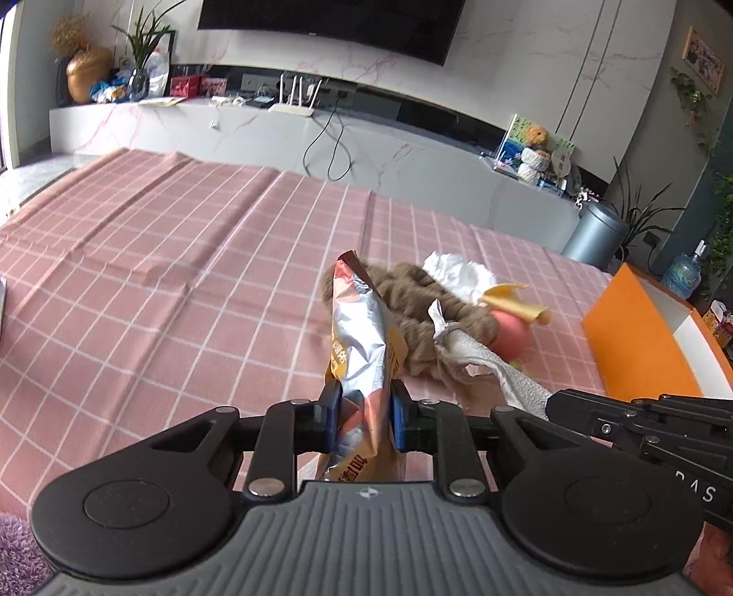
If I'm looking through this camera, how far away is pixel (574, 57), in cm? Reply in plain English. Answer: Pixel (574, 57) sits about 117.5 cm away.
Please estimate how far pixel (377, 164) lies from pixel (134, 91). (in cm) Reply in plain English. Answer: Approximately 149.2 cm.
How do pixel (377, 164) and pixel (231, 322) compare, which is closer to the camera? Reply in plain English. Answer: I'd say pixel (231, 322).
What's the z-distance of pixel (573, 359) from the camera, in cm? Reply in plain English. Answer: 39.1 cm, roughly.
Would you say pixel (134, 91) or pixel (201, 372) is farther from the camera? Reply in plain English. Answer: It would be pixel (134, 91).
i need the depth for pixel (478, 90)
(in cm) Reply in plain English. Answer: 141.1 cm or so.
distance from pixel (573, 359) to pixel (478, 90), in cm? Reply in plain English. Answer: Estimated: 156.9 cm.
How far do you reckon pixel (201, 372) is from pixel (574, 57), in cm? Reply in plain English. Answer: approx 203.8 cm
